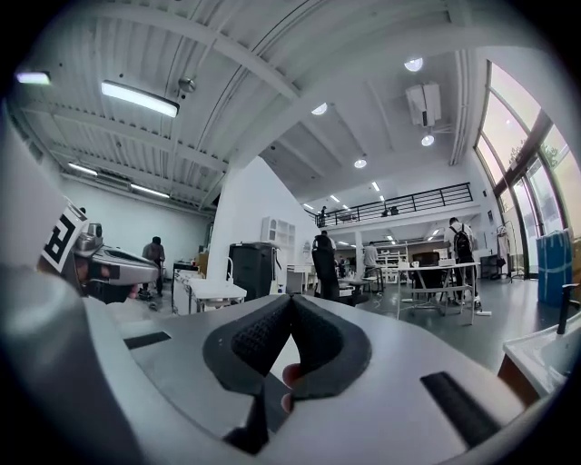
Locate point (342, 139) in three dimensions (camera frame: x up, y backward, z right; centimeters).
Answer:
(395.9, -531.9, 226.9)

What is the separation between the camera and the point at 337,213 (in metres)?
7.451

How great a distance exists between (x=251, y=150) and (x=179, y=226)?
4120 millimetres

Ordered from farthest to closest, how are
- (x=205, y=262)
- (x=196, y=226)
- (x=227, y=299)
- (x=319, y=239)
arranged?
(x=196, y=226)
(x=205, y=262)
(x=319, y=239)
(x=227, y=299)

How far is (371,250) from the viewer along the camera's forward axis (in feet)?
17.113

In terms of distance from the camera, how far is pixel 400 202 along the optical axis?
5.194 meters

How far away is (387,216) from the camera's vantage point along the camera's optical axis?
16.986 ft

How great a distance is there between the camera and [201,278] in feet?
5.776

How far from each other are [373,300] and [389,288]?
1.932m

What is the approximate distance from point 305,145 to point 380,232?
5.485 meters

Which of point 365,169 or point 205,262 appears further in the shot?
point 365,169

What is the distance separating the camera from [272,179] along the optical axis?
405.1 cm

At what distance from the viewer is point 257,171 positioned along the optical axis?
3598mm

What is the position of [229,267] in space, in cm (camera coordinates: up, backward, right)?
(-59.1, -188.8, -93.2)

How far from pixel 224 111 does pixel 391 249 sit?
26.155 ft

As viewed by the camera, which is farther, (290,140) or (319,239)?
(290,140)

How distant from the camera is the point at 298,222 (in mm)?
4592

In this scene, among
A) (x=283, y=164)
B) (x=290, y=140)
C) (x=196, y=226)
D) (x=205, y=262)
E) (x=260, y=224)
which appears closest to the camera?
(x=205, y=262)

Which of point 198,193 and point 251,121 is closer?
point 251,121

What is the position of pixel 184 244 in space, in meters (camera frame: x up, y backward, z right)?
(-0.594, -4.032, -3.725)

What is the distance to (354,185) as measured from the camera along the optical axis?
6.658 metres

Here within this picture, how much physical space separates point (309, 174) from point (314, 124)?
127.16 inches

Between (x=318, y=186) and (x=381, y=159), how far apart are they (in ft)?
12.609
